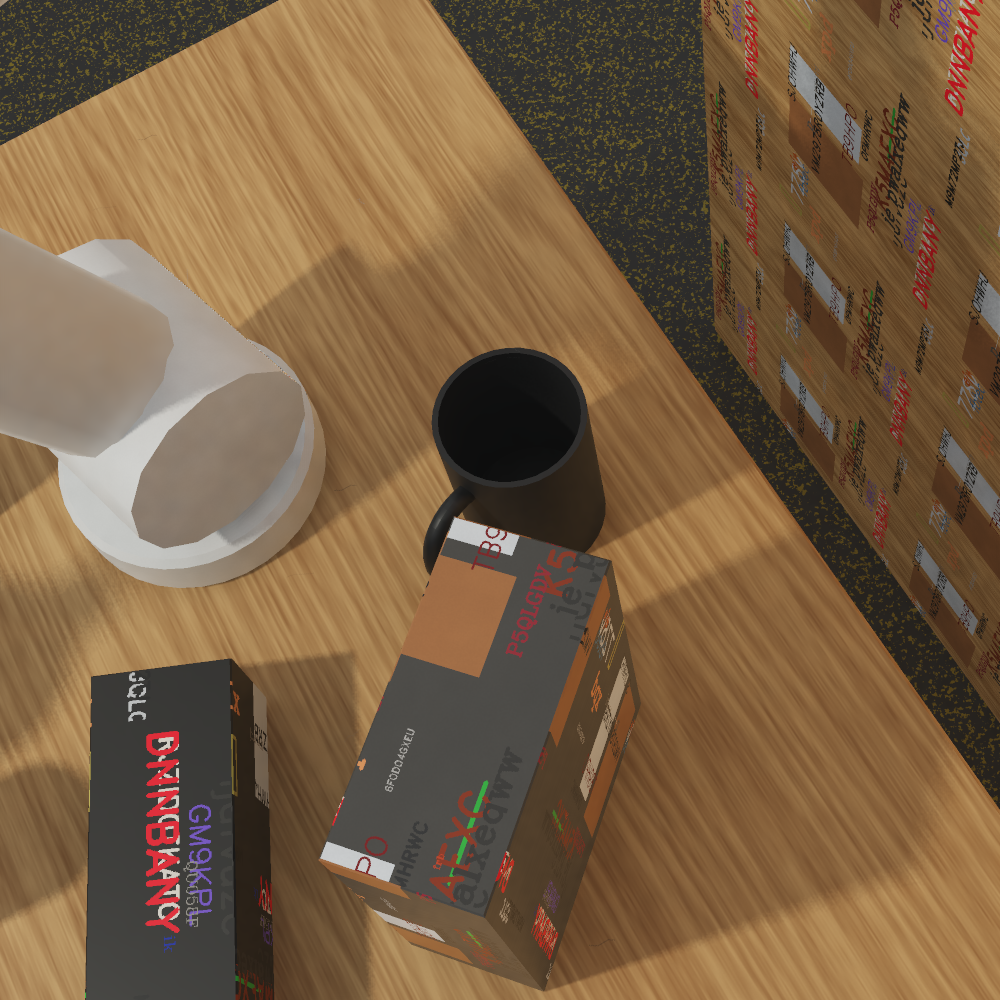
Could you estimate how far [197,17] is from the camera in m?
2.02

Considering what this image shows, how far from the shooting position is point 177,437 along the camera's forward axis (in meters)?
0.78

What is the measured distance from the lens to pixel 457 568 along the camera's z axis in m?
0.67

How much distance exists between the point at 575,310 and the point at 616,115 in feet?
3.29

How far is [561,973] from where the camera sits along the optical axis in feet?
2.58

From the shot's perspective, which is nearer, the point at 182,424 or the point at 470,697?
the point at 470,697

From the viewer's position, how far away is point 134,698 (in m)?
0.80

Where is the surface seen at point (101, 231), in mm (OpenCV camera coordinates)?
(-239, -161, 1001)

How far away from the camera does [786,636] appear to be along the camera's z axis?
2.753ft

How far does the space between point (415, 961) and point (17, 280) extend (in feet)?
1.20

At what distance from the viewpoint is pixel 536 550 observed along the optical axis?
0.67 m

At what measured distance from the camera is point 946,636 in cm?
155.2

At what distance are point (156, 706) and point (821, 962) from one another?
0.34 meters

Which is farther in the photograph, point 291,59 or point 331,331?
point 291,59

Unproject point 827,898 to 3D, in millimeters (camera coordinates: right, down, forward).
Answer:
(154, 187, 784)

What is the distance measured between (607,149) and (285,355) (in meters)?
0.99

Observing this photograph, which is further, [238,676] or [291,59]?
[291,59]
